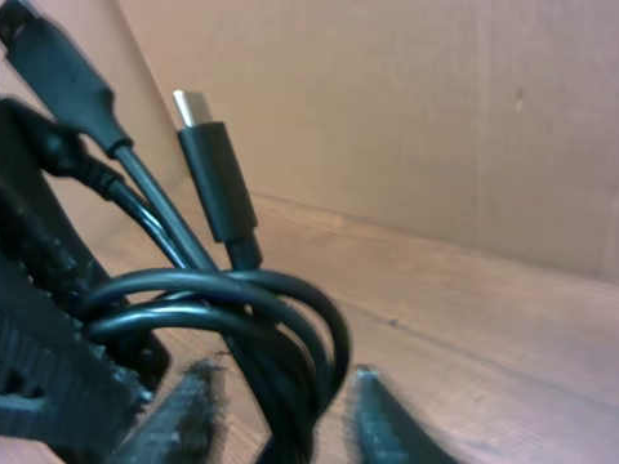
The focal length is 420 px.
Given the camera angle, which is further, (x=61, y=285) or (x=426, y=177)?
(x=426, y=177)

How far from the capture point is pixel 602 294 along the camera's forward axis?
501 millimetres

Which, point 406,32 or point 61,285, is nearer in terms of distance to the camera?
point 61,285

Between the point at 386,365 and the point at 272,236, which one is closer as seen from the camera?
the point at 386,365

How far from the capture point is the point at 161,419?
0.066 m

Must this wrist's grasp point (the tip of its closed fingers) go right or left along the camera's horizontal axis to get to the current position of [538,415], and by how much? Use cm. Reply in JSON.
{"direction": "right", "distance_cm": 23.0}

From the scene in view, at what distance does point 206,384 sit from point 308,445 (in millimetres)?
24

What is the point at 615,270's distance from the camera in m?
0.504

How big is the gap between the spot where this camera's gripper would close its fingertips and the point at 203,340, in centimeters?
56.0

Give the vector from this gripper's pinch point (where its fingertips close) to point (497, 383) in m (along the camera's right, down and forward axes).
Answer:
(0.205, 0.128, 0.361)

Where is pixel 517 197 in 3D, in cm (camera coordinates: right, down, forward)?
(25.5, -4.2, 52.3)

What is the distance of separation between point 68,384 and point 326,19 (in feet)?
1.792

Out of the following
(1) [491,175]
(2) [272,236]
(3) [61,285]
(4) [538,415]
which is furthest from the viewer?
(2) [272,236]

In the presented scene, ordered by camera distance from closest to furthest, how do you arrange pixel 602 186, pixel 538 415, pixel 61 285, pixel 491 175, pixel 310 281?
pixel 61 285, pixel 538 415, pixel 602 186, pixel 491 175, pixel 310 281

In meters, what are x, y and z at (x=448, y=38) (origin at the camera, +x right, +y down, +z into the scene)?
(0.148, -0.208, 0.452)

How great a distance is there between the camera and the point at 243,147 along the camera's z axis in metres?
0.818

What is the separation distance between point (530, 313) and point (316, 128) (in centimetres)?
39.4

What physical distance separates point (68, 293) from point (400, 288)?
0.545m

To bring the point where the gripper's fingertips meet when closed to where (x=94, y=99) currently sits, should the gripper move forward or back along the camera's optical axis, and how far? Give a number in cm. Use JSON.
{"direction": "forward", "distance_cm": 2.2}

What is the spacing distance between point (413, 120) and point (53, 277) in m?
0.521

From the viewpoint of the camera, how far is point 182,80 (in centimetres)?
80.7

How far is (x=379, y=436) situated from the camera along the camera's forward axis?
7.5 cm

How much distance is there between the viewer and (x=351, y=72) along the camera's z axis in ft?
1.821

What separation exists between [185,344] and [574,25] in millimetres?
605

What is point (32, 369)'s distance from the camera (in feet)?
0.235

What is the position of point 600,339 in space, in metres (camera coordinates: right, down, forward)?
(0.314, 0.116, 0.462)

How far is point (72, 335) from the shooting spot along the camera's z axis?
76 mm
